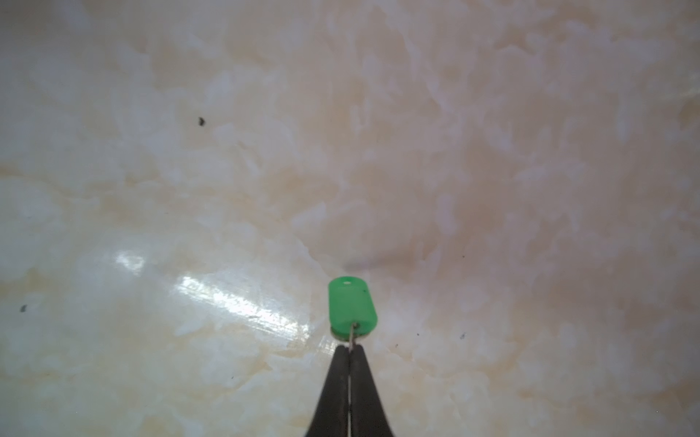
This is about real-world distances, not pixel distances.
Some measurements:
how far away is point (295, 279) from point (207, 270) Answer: 5.2 centimetres
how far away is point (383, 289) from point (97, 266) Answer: 16.9 centimetres
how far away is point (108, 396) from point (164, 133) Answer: 15.2 centimetres
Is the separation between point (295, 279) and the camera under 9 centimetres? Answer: no
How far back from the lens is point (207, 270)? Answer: 14.7 centimetres
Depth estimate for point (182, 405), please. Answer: 15.4 centimetres
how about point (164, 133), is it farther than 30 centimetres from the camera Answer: no
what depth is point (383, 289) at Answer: 16.1 centimetres
